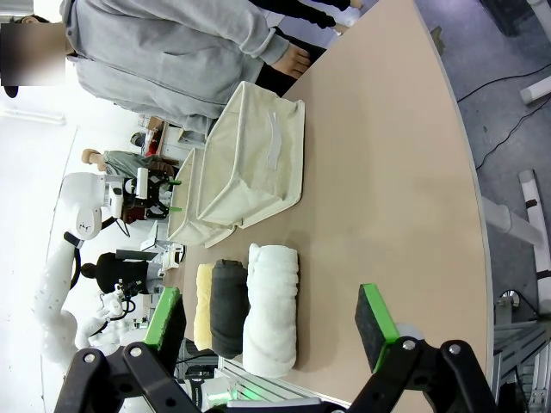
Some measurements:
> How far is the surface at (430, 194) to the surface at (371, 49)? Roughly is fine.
Approximately 272 mm.
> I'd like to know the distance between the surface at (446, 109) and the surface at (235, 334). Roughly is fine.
Approximately 556 mm.
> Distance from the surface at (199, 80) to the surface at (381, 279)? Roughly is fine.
Approximately 632 mm.
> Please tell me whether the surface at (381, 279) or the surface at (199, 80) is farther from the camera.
The surface at (199, 80).
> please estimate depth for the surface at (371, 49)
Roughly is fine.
Approximately 438 mm.
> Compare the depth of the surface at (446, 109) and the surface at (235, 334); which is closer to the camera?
The surface at (446, 109).
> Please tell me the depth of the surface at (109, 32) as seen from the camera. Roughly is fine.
Approximately 569 mm.
